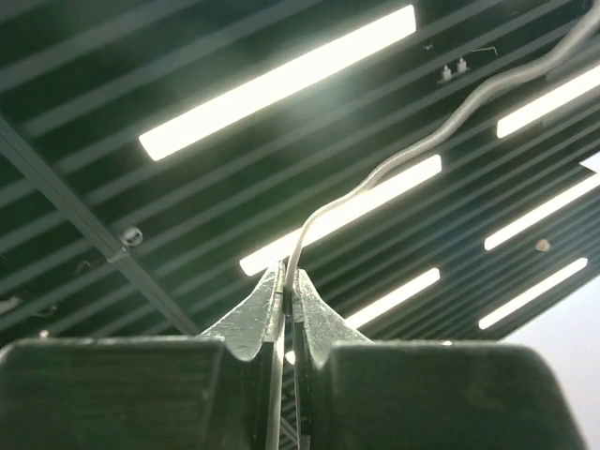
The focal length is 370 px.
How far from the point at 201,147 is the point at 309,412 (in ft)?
4.618

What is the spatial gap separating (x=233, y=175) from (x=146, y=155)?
347 millimetres

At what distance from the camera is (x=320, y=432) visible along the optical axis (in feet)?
0.166

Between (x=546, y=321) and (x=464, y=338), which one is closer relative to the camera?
(x=546, y=321)

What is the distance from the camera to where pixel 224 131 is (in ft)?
4.554

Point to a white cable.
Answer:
(375, 179)

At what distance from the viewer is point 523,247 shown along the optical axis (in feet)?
8.791

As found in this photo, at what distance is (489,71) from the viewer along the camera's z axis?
176.1 centimetres

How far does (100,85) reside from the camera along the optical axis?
1158 mm

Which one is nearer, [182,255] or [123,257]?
[123,257]

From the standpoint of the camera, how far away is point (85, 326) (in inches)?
63.98

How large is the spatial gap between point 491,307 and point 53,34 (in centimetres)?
315.9

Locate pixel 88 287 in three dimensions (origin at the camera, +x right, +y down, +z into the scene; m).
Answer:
(-0.865, 0.250, 1.548)

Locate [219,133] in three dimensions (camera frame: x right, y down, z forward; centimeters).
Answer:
(-27.4, -35.8, 138.6)

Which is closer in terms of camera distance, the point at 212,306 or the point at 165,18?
the point at 165,18

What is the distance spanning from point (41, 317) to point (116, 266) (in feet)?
1.378

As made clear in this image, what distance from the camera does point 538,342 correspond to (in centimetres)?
66.6

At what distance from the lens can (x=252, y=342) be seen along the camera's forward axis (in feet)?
0.237
